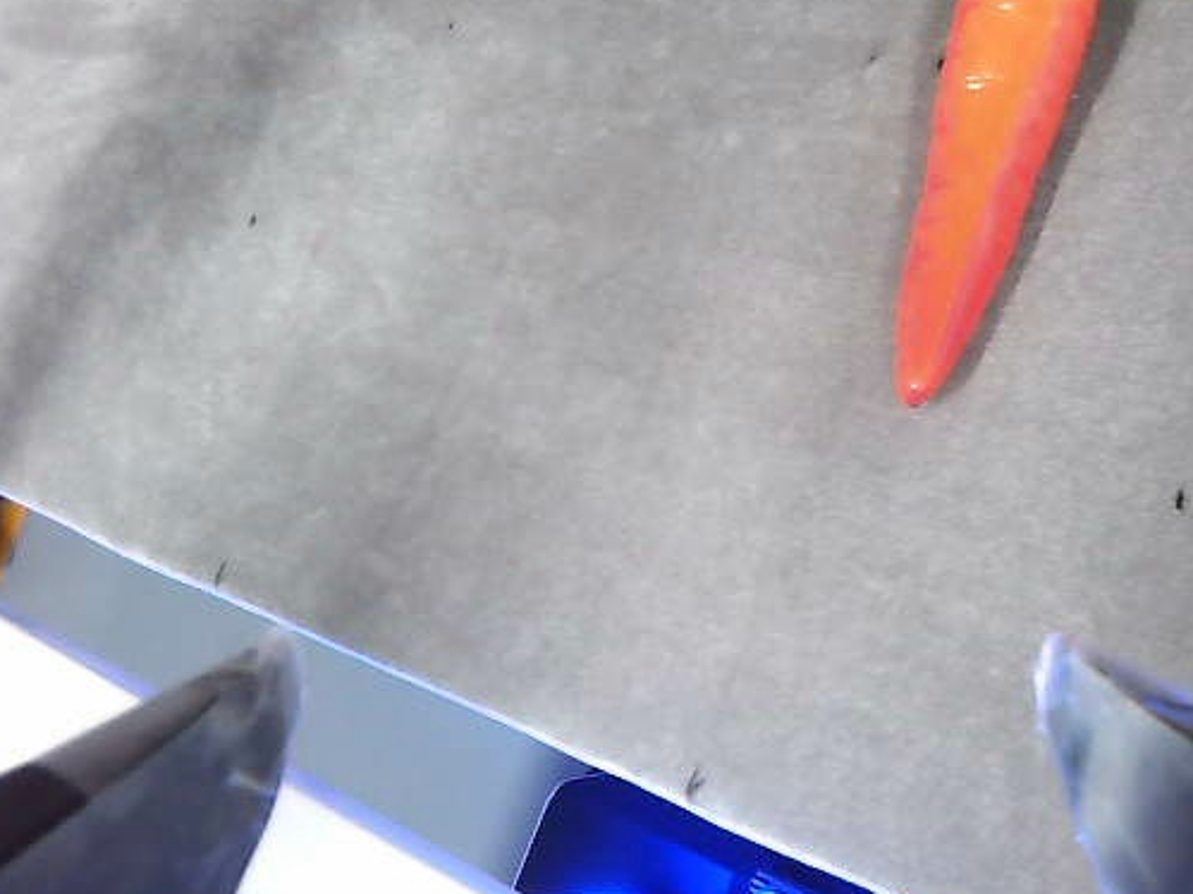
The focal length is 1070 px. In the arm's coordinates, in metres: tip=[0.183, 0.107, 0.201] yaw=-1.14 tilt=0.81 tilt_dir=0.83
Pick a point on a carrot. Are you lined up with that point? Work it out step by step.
Carrot: pixel (1024, 20)
Where the gripper would land, going straight down: (933, 781)
Gap right in the image: about 0.049 m
Gap up in the image: about 0.211 m
Image right, in the arm's axes = (cos(yaw), sin(yaw)) = (cos(-1.14), sin(-1.14)) = (0.418, -0.909)
Image up, in the arm's axes = (-sin(yaw), cos(yaw)) = (0.909, 0.418)
Move = gap right * image right + gap up * image up = 0.049 * (0.418, -0.909) + 0.211 * (0.909, 0.418) = (0.212, 0.044) m
Target = tip + move = (0.183, 0.107) + (0.212, 0.044) = (0.395, 0.151) m
Distance to move = sqrt(0.212^2 + 0.044^2) = 0.217 m
Lined up (within 0.02 m)? 0.217 >= 0.02, so no
